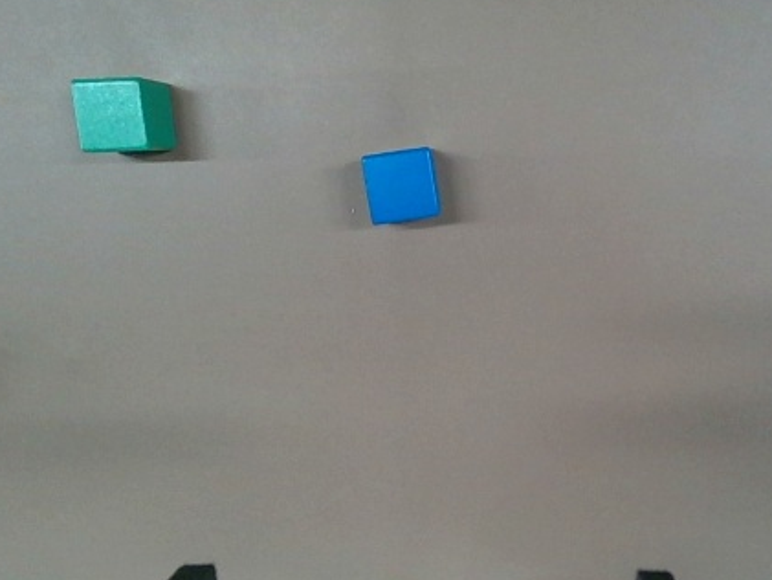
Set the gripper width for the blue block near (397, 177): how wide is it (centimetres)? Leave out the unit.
5
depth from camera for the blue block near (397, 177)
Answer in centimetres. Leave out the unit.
50
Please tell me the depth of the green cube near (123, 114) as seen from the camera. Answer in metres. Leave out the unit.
0.49
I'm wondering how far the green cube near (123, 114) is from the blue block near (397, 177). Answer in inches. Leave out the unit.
8
